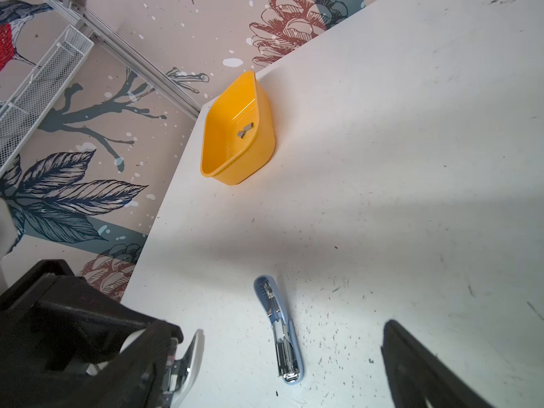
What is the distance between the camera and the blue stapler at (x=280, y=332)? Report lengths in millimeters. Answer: about 273 mm
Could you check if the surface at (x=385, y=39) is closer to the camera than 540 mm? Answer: yes
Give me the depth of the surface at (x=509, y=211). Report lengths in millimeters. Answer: about 195 mm
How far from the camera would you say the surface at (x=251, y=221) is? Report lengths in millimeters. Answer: about 407 mm
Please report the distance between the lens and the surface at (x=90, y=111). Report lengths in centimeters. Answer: about 65.7 cm
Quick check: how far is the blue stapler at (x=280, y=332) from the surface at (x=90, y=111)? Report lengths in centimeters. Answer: about 75.9 cm
